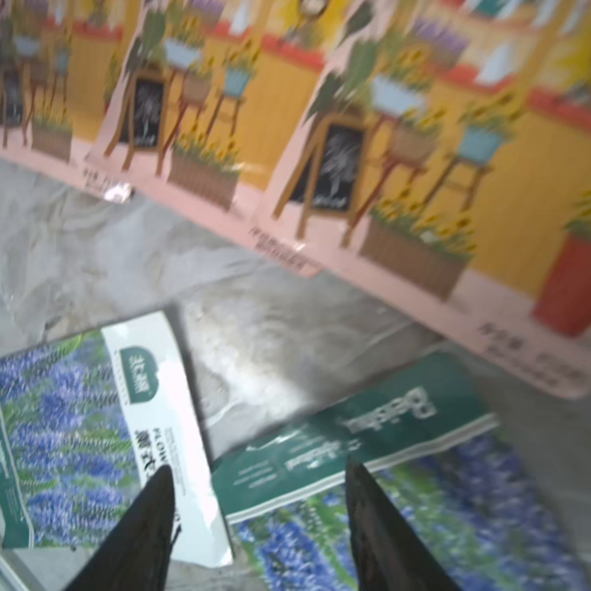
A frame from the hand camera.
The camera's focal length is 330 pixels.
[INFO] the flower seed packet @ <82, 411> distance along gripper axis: 7.2 cm.
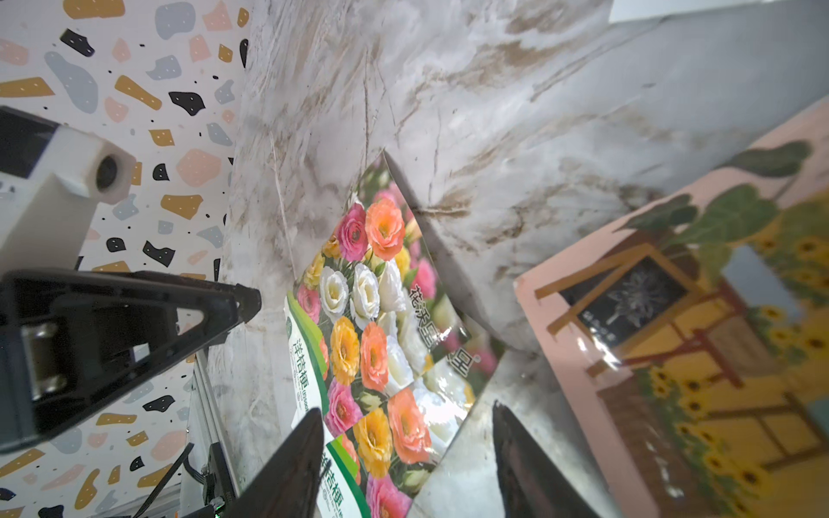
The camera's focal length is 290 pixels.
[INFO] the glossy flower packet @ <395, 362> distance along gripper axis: 4.7 cm.
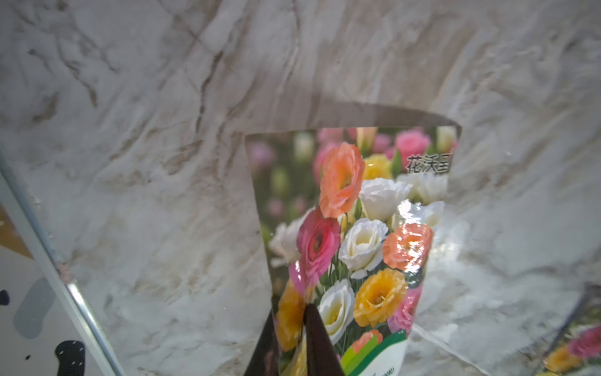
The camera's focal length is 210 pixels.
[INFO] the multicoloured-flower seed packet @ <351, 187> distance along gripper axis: 3.3 cm.
